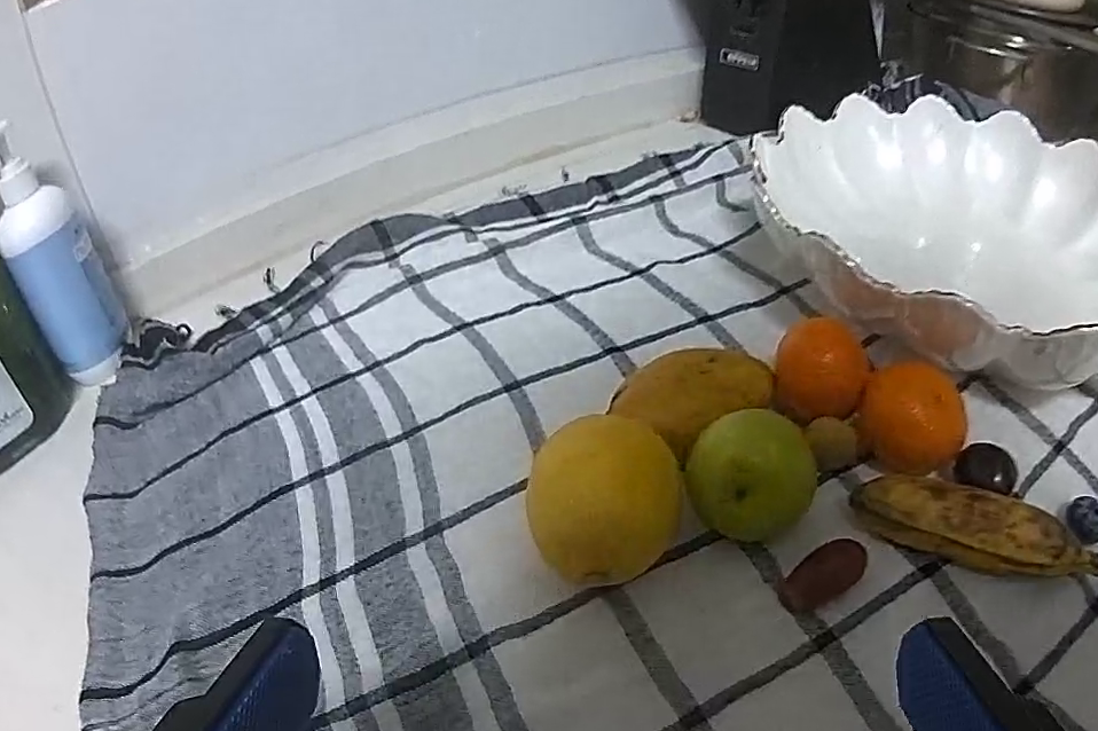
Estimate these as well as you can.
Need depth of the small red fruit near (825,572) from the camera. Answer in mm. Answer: 235mm.
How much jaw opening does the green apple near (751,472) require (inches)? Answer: 1.9in.
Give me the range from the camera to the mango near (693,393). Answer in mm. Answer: 278mm.
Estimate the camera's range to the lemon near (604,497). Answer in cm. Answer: 22.7cm.
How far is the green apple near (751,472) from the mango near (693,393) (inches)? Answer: 1.9in.
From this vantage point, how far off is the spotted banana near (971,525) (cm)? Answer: 23.1cm.
